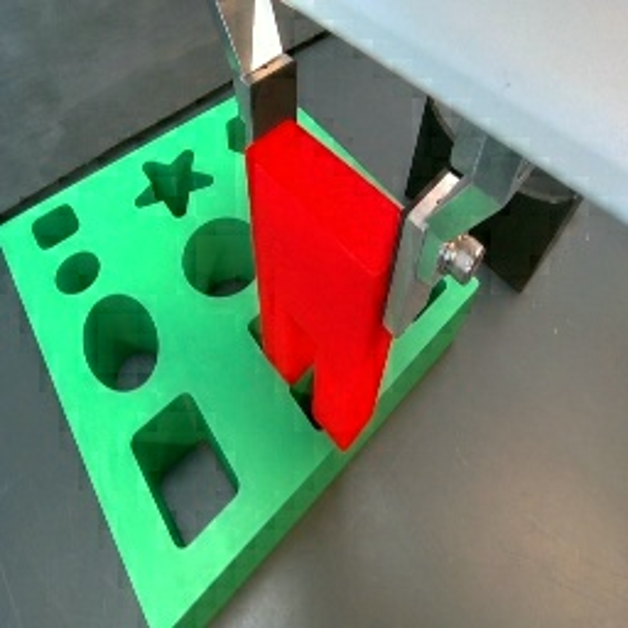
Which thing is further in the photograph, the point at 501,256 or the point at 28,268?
the point at 501,256

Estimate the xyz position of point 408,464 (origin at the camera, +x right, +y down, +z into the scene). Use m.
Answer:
(0.065, 0.070, 0.243)

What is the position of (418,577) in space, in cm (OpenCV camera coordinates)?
(6.3, 11.0, 21.4)

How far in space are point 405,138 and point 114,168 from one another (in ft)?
0.899

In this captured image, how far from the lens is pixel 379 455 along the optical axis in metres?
0.246

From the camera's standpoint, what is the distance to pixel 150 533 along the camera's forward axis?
17.5 cm

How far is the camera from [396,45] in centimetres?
7.3

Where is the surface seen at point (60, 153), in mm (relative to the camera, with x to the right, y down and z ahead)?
(-221, -110, 341)

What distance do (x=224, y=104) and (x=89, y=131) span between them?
0.441 feet

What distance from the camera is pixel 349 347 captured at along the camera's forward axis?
143 millimetres

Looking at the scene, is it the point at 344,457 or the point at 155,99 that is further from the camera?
the point at 155,99

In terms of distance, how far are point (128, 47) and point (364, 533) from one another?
1.244ft

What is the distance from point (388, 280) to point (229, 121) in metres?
0.241

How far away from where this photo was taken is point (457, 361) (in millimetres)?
278

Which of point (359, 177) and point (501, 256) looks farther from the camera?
point (501, 256)

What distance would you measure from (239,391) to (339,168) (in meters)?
0.111

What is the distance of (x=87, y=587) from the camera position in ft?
0.682

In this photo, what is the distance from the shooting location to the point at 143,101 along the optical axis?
37.4cm

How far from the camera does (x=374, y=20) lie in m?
0.074

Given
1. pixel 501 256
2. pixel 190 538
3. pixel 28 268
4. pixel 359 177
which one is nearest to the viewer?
pixel 359 177

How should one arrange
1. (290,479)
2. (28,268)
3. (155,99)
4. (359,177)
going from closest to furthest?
(359,177) → (290,479) → (28,268) → (155,99)

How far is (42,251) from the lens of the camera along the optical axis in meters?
0.246
